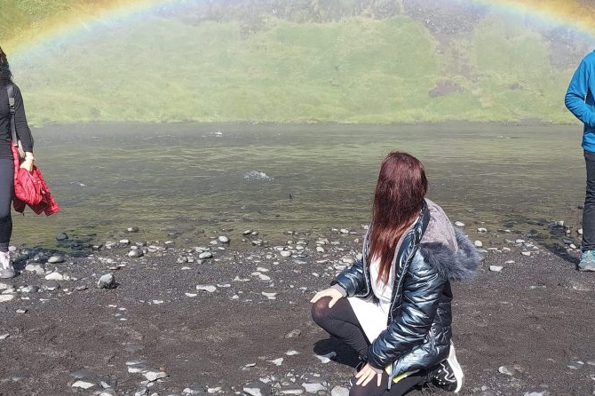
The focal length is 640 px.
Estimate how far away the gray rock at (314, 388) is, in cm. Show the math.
Opposite edges: (303, 388), (326, 388)
Real size ~ 22.1 cm
Apparent size = 326 - 303 = 23 px
Depth = focal length * real size / apparent size = 640 * 22.1 / 23 = 615.0 cm
